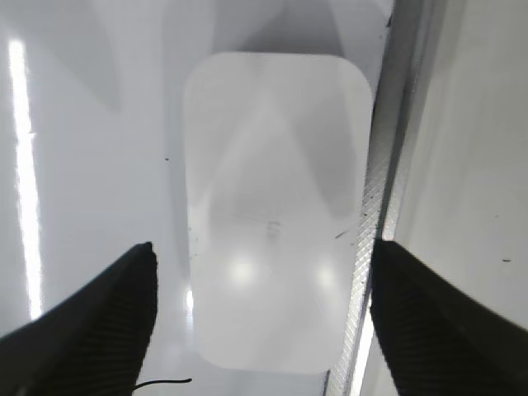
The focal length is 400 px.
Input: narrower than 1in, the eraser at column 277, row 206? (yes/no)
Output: no
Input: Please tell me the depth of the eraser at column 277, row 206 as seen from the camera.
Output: Around 0.136m.
